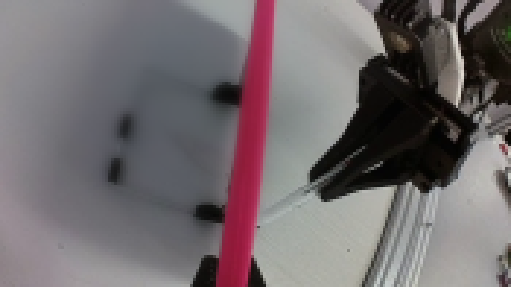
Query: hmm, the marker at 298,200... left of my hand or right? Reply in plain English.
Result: Looks like right.
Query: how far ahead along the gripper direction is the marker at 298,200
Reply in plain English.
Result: 7.9 cm ahead.
